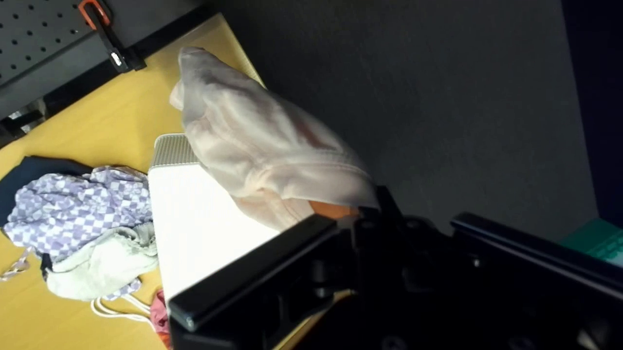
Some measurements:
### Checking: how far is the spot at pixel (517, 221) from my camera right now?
About 2109 millimetres.

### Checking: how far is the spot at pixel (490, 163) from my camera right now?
About 1903 millimetres.

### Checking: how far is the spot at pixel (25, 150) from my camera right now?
About 667 millimetres.

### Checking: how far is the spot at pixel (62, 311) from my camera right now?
About 796 millimetres.

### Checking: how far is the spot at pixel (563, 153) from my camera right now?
About 1999 millimetres.

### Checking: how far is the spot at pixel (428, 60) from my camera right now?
About 1614 millimetres.

